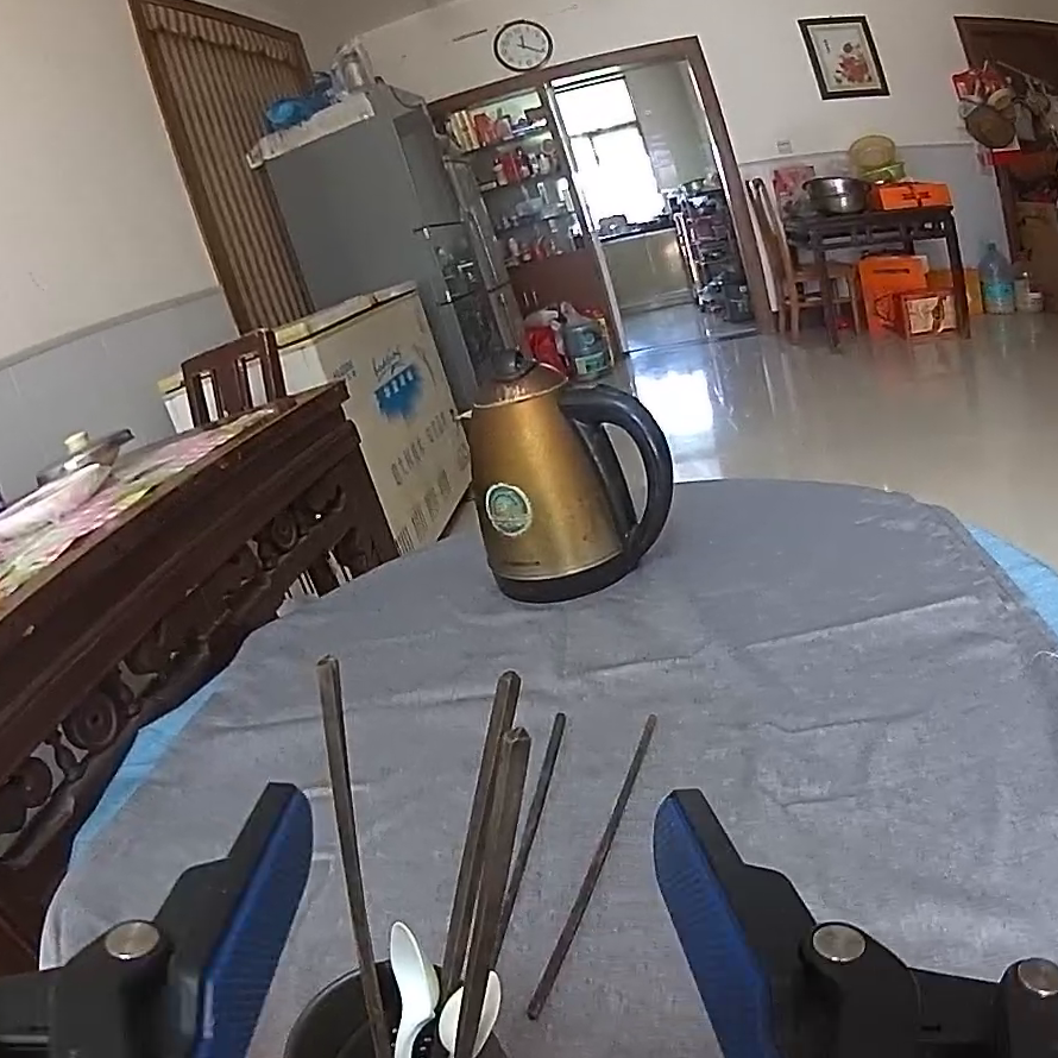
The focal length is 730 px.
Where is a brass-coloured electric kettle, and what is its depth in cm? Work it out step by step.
Position in the image: (562, 527)
Edges: (559, 372), (588, 594)
Apparent size = √((588 − 559)² + (594 − 372)²) = 224 px
Physical size ≈ 21.2 cm
Depth = focal length × physical size / apparent size = 730 × 21.2 / 224 = 69.1 cm
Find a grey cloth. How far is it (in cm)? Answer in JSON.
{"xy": [879, 720], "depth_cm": 42.9}
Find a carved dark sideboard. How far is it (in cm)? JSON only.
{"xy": [14, 731], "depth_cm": 54.0}
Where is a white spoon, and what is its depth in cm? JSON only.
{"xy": [410, 967], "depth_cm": 24.9}
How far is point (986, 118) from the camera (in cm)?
296.2
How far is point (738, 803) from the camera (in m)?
0.413
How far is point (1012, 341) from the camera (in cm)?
294.5
